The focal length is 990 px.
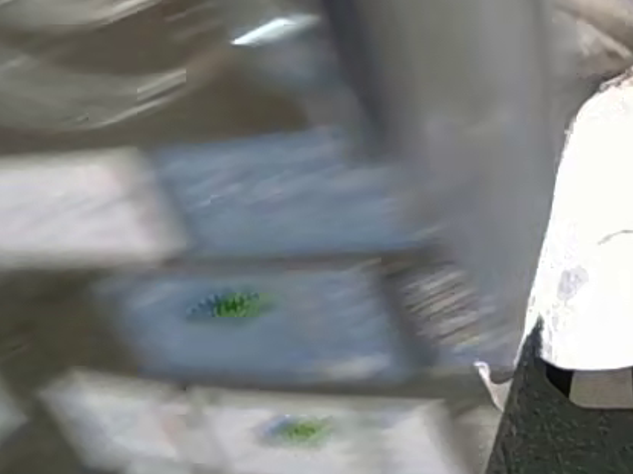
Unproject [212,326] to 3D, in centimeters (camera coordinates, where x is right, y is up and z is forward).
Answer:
(-7.7, -7.0, 86.4)

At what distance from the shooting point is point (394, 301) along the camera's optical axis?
73.7 centimetres

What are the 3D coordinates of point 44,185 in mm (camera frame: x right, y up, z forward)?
(-207, 45, 877)

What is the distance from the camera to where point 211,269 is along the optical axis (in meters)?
0.82

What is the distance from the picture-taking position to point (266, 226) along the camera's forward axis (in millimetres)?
756

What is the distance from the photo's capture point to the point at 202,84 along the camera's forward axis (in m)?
0.71

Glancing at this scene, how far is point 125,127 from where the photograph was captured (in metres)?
0.78

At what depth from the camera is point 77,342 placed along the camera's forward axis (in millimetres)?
1004

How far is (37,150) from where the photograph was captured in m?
0.85

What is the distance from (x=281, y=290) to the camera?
2.588 feet

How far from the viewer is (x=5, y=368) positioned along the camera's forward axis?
46.62 inches

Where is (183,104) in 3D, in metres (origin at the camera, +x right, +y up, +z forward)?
(-0.087, 0.093, 0.730)
